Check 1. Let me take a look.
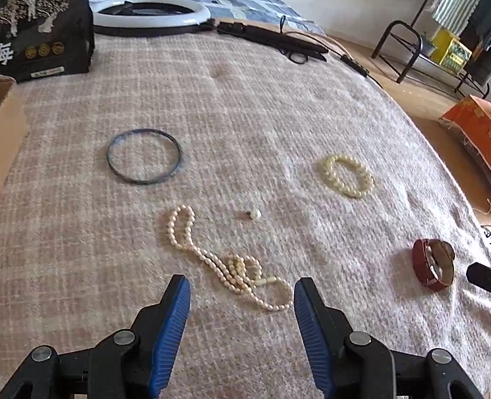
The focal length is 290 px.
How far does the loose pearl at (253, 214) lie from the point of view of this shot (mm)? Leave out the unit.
235
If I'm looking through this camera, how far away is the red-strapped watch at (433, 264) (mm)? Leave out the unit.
259
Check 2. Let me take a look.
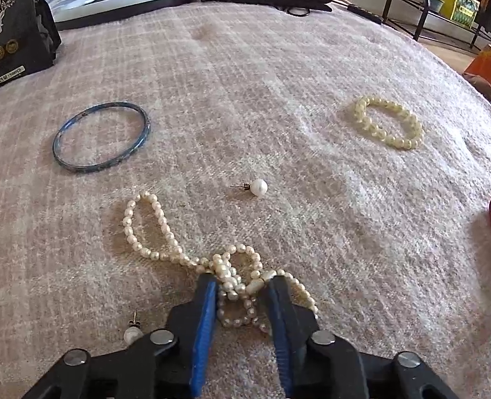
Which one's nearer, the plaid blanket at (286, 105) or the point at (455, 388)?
point at (455, 388)
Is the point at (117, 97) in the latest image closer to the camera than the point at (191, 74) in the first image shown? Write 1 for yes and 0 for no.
1
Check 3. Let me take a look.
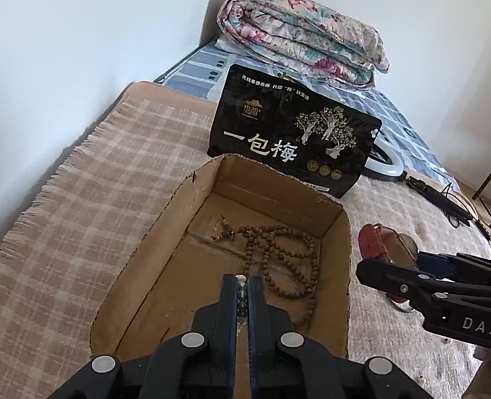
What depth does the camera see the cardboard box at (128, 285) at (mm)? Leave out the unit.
193
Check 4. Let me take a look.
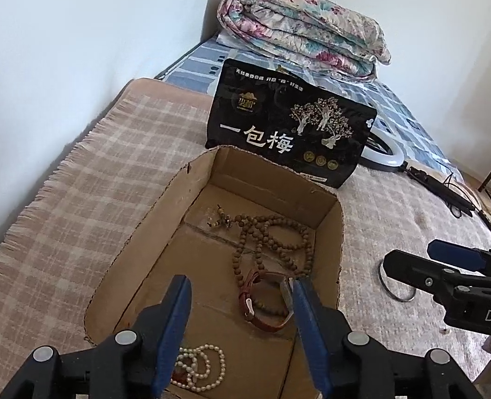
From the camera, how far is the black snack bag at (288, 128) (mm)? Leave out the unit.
407
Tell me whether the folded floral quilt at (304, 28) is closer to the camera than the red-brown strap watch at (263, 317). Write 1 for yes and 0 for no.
0
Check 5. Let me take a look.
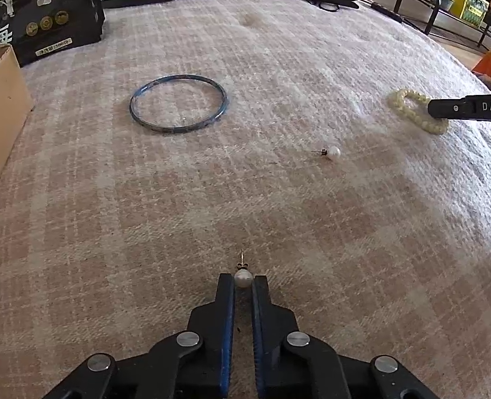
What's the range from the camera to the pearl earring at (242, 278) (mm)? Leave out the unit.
121
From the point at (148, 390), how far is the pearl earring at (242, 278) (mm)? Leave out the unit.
73
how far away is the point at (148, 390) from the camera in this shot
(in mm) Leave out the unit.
52
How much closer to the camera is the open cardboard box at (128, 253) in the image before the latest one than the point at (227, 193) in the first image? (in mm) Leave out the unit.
36
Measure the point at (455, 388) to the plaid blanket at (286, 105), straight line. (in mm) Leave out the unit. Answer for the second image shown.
209
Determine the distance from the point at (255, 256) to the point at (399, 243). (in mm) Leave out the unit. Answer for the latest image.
83
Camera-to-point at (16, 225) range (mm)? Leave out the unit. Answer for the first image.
171
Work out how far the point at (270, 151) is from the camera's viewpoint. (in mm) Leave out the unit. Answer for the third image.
411
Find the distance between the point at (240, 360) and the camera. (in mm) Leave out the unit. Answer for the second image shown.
101
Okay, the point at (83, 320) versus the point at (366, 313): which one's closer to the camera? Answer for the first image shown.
point at (83, 320)
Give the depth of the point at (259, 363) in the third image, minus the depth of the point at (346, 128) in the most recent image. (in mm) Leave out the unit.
-125
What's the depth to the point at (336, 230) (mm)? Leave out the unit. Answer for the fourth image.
296
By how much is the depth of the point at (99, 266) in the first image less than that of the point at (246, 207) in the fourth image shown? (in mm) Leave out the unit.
176
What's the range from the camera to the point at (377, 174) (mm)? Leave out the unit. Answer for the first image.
324
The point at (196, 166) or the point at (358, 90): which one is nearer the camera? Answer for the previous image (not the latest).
point at (196, 166)
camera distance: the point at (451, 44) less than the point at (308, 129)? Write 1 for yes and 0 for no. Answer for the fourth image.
0
